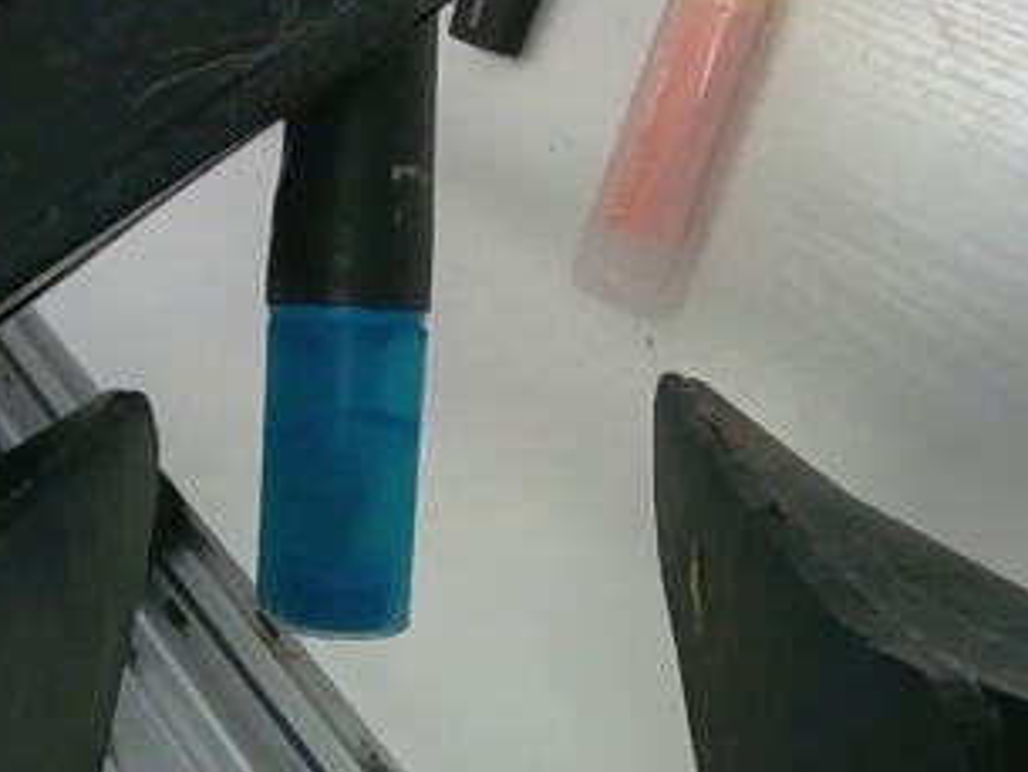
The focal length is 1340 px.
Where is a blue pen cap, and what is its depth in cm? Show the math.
Pixel: (348, 365)
Edges: (333, 635), (348, 309)
Size in the image = sqrt((348 - 333)^2 + (635 - 309)^2) = 326 px
Real size ≈ 3.2 cm
Distance = focal length * real size / size in the image = 1340 * 3.2 / 326 = 13.2 cm
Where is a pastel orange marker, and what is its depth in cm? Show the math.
Pixel: (716, 15)
Edges: (642, 75), (732, 105)
Size in the image = sqrt((732 - 642)^2 + (105 - 75)^2) = 95 px
Real size ≈ 2.1 cm
Distance = focal length * real size / size in the image = 1340 * 2.1 / 95 = 29.6 cm
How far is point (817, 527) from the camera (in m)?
0.098
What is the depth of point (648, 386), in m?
0.309
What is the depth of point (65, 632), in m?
0.112
